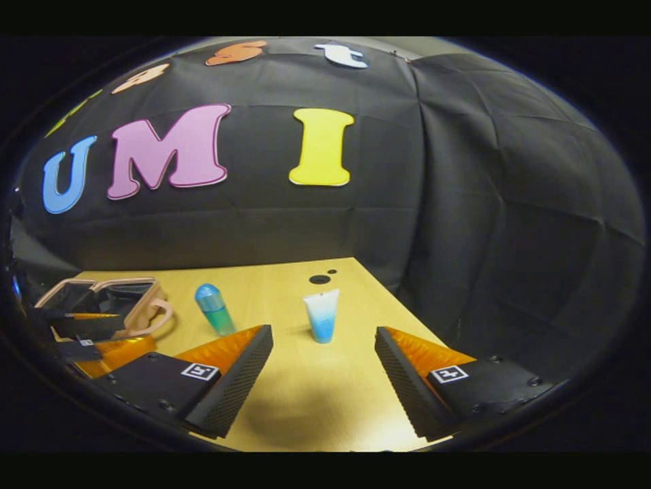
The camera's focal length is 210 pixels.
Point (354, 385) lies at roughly 201 mm from the camera.
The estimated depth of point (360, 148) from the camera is 498 mm.
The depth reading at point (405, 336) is 119 mm.
